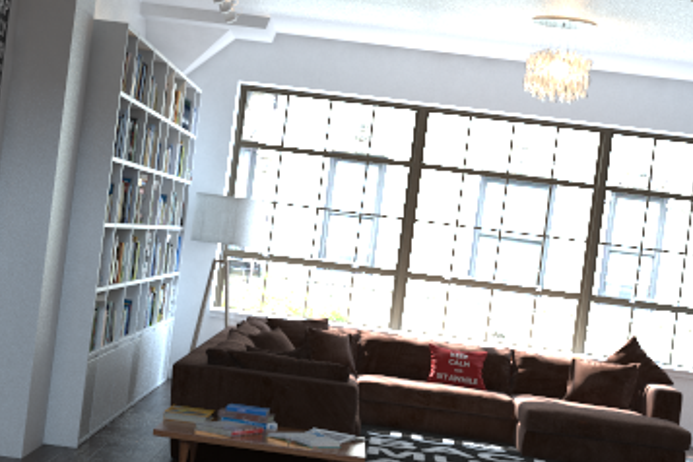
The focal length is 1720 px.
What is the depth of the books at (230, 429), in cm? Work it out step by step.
Opposite edges: (195, 428), (266, 430)
True span ≈ 38.0 cm
Span in the image = √((266 - 195)² + (430 - 428)²) = 71 px
Depth = focal length · true span / span in the image = 1720 · 38.0 / 71 = 920.6 cm
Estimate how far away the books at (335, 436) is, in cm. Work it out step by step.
Opposite edges: (305, 432), (355, 440)
True span ≈ 28.0 cm
Span in the image = √((355 - 305)² + (440 - 432)²) = 51 px
Depth = focal length · true span / span in the image = 1720 · 28.0 / 51 = 944.3 cm
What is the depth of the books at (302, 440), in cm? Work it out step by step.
Opposite edges: (270, 433), (344, 442)
True span ≈ 39.4 cm
Span in the image = √((344 - 270)² + (442 - 433)²) = 75 px
Depth = focal length · true span / span in the image = 1720 · 39.4 / 75 = 903.6 cm
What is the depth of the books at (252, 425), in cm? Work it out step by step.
Opposite edges: (220, 424), (277, 425)
True span ≈ 32.0 cm
Span in the image = √((277 - 220)² + (425 - 424)²) = 57 px
Depth = focal length · true span / span in the image = 1720 · 32.0 / 57 = 965.6 cm
